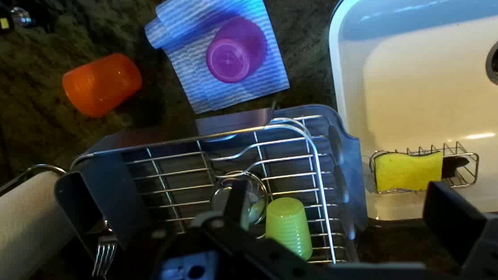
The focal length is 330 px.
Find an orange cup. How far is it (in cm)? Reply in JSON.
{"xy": [102, 82], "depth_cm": 45.7}
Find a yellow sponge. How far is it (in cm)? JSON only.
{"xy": [405, 171], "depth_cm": 59.0}
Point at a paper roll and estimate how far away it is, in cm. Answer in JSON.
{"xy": [28, 226], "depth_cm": 52.3}
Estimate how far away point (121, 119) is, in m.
0.549
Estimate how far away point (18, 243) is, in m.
0.501
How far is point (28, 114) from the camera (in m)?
0.569
